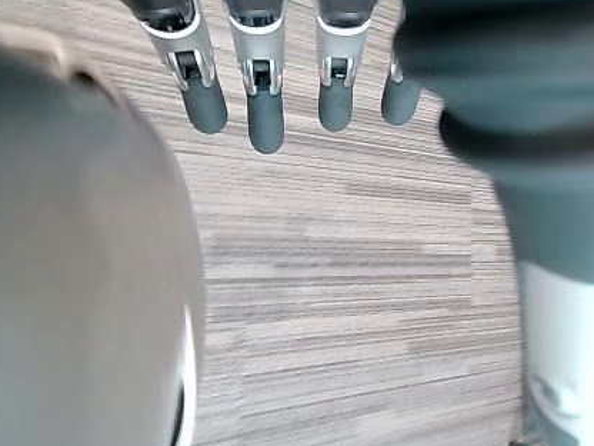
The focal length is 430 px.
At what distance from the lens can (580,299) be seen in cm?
6.7

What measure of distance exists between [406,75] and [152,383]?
0.097m

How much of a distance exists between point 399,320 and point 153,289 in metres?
0.655

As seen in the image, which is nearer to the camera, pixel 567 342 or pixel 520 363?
pixel 567 342

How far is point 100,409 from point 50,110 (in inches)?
3.32

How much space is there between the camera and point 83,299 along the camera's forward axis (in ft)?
0.344

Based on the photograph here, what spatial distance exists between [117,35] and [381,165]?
44.1cm

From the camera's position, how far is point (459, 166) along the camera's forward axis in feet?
2.664

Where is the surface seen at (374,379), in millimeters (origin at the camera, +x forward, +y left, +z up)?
(721, -129, -256)

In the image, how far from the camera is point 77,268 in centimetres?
10.6

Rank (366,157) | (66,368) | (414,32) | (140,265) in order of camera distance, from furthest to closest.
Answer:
1. (366,157)
2. (140,265)
3. (66,368)
4. (414,32)

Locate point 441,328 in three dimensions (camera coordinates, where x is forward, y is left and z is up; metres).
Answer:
(0.791, -0.264, -0.189)

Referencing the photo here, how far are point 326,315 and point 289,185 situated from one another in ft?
0.692

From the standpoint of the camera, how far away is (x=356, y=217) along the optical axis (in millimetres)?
704

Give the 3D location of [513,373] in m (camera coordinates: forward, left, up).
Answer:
(0.875, -0.433, -0.299)

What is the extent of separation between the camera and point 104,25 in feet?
1.712

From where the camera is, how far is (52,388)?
0.297 ft

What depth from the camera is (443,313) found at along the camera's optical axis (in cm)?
79.3

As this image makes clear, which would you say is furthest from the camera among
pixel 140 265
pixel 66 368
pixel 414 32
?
pixel 140 265

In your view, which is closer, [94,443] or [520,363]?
[94,443]

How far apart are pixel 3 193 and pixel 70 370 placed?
4.1 centimetres

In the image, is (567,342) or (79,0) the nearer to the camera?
(567,342)

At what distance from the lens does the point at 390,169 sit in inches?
29.03
